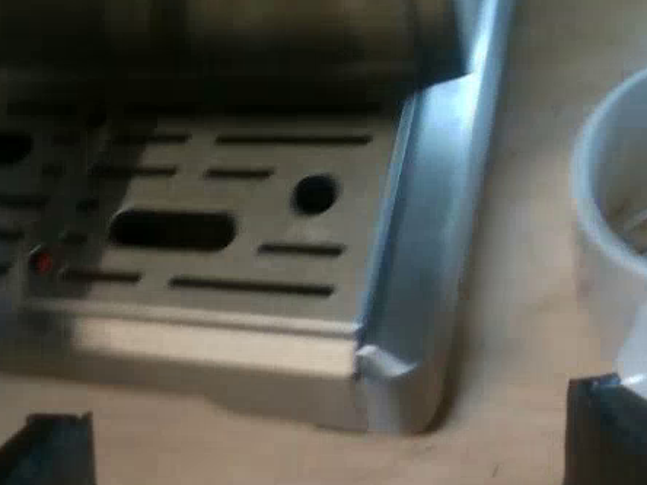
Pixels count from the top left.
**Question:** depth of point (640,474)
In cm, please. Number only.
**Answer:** 9.1

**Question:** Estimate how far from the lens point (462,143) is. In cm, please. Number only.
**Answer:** 34.2

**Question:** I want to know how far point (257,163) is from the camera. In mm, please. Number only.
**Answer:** 357

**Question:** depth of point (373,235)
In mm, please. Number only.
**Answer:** 326

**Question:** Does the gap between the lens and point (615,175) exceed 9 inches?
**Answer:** yes

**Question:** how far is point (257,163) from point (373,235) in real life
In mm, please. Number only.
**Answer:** 62

